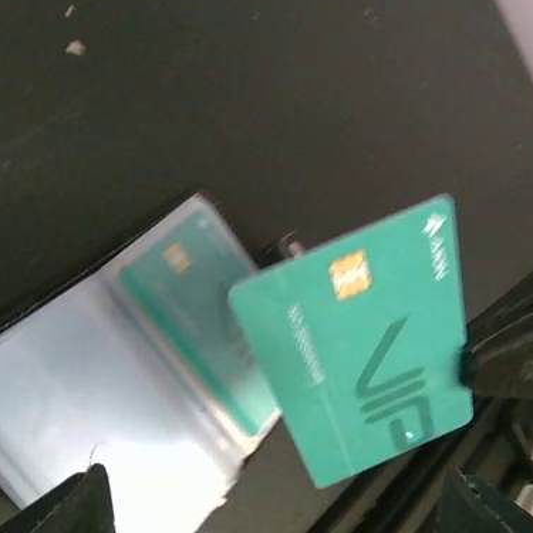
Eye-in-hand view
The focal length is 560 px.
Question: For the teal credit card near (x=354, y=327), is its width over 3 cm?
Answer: yes

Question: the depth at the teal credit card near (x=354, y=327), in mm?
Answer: 137 mm

